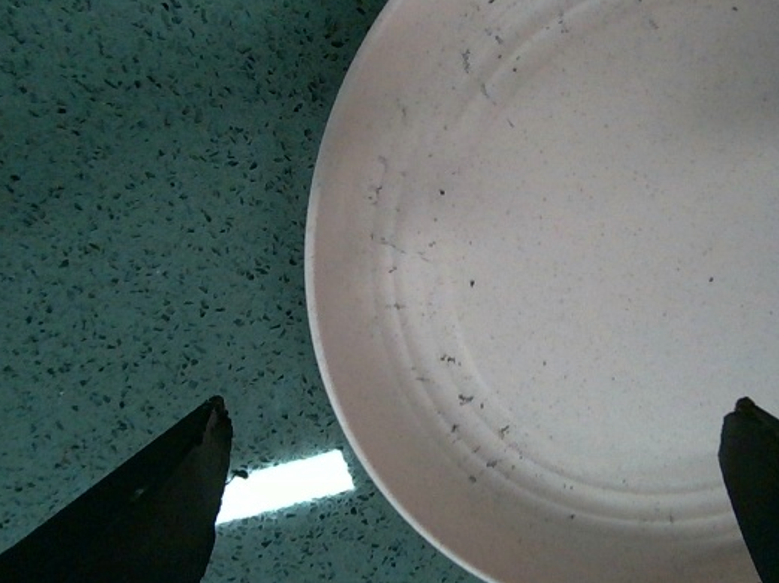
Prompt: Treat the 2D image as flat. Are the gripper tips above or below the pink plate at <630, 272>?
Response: below

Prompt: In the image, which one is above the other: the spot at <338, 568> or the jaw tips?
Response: the jaw tips

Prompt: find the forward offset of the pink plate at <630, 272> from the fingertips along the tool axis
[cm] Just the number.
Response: 8.0

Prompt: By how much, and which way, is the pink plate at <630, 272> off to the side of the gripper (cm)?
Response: right: 5.4

